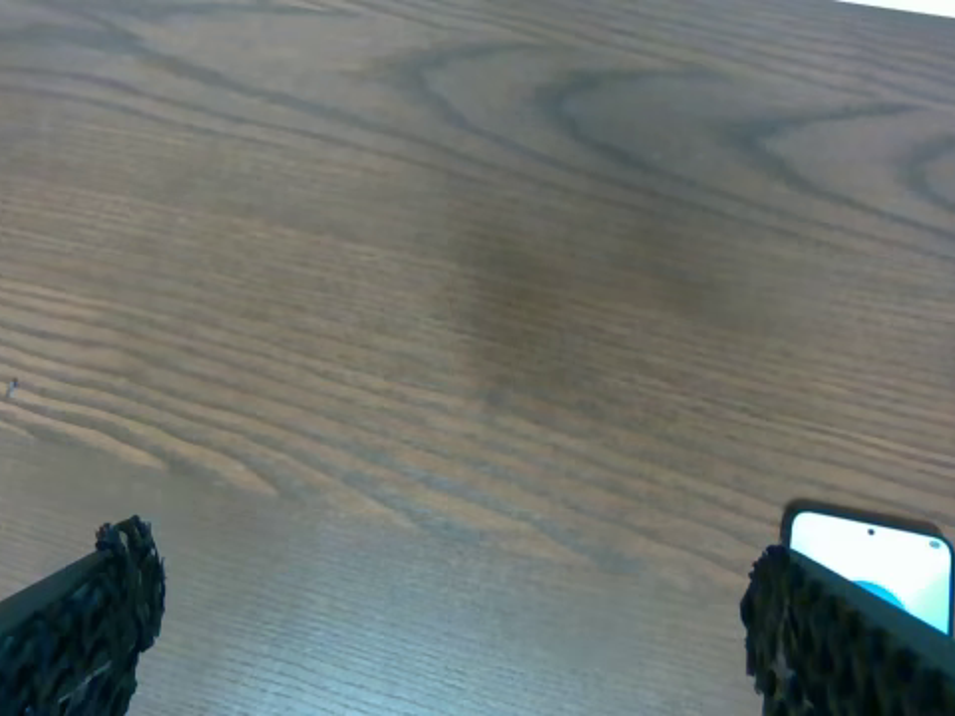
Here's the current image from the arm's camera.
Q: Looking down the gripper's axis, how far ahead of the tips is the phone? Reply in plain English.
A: Roughly 15.6 cm ahead of the tips.
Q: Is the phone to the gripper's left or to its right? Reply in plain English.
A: Right, I think.
